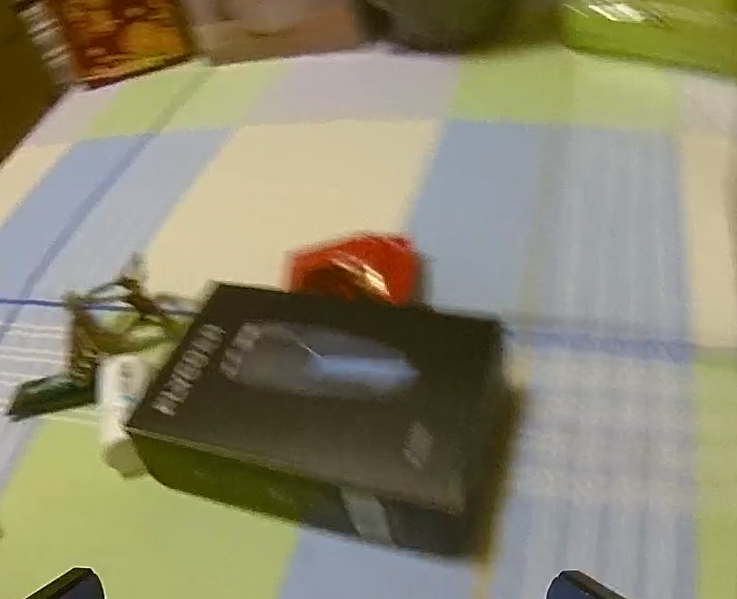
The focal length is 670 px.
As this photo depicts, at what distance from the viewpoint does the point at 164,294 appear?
348 millimetres

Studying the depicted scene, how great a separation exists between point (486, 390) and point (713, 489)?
0.318 ft

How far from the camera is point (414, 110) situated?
0.43 metres

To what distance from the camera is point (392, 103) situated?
44.4 centimetres

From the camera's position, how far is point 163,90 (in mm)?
528

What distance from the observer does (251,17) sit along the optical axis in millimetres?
503

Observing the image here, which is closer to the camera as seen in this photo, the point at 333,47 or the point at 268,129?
the point at 268,129

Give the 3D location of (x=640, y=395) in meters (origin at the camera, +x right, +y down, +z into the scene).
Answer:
(0.110, 0.035, 0.257)

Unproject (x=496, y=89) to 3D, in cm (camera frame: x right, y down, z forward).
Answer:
(8.6, -14.2, 43.8)

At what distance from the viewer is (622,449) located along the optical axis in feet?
0.79

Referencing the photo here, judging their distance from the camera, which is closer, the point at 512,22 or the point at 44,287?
the point at 44,287

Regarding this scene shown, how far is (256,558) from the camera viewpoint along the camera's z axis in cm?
23.2

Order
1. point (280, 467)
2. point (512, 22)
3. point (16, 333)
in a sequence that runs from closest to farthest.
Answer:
point (280, 467) < point (16, 333) < point (512, 22)

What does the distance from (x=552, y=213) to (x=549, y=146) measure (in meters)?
0.06

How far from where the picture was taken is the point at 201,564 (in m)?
0.23

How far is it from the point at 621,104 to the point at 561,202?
0.12m

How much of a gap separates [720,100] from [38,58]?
1.33 meters

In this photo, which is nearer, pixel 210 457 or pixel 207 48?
pixel 210 457

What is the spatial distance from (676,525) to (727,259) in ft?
0.49

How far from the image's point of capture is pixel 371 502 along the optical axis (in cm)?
20.7

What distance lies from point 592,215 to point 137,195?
0.28 m

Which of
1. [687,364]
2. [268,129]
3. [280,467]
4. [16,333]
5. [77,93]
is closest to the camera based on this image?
[280,467]

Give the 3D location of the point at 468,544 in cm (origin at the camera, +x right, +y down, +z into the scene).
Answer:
(3.6, 8.4, 22.4)
